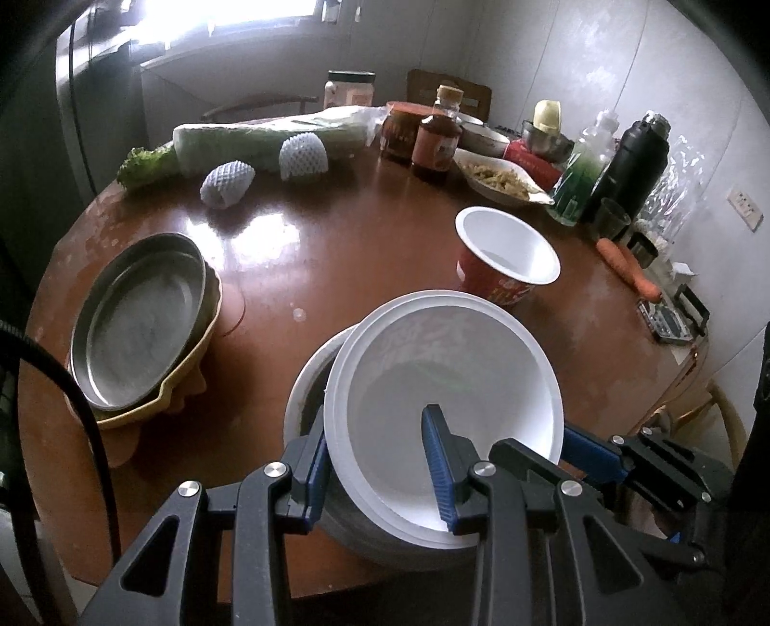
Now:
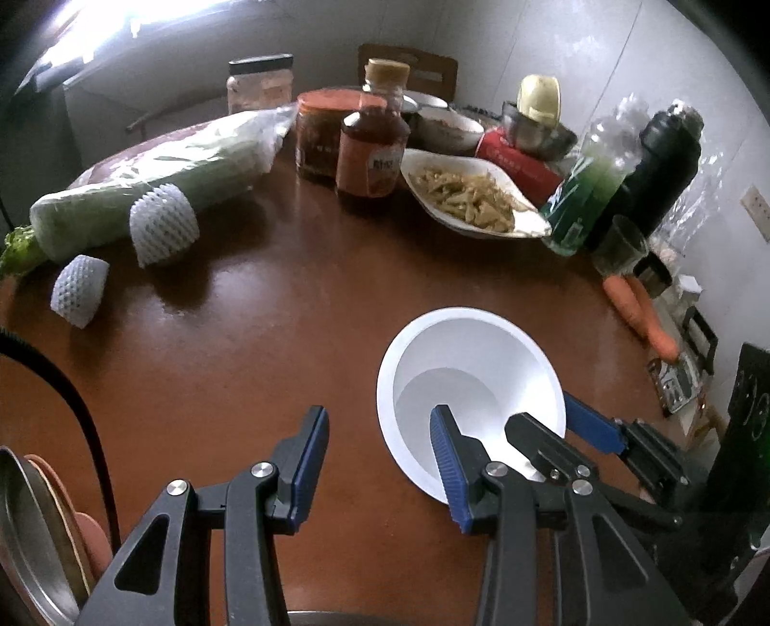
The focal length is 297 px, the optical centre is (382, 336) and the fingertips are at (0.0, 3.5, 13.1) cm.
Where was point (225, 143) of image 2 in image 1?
[345, 120]
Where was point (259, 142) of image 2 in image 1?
[367, 125]
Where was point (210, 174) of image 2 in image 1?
[334, 136]
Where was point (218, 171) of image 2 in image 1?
[340, 136]
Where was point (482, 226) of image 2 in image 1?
[506, 194]
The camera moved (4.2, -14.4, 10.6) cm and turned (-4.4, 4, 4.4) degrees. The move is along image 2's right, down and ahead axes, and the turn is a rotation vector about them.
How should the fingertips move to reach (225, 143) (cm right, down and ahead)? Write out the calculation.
Same point in image 1: (345, 120)
Lens distortion: too large to triangulate
Depth by eye ≈ 19.6 cm
Right of the camera ≈ -14.1 cm
Down from the camera ≈ -17.2 cm
Offset = (right, down, depth) - fingertips = (-14.1, -17.2, 19.6) - (0.0, 3.5, 13.1) = (-14.1, -20.7, 6.5) cm
Is that point where the fingertips would close? no
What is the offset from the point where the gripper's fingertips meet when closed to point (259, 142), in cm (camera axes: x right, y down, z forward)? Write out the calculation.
Same point in image 1: (367, 125)
Lens distortion: too large to triangulate
Depth by eye ≈ 20.9 cm
Right of the camera ≈ -11.1 cm
Down from the camera ≈ -17.6 cm
Offset = (right, down, depth) - fingertips = (-11.1, -17.6, 20.9) - (0.0, 3.5, 13.1) = (-11.1, -21.1, 7.8) cm
Is that point where the fingertips would close? no
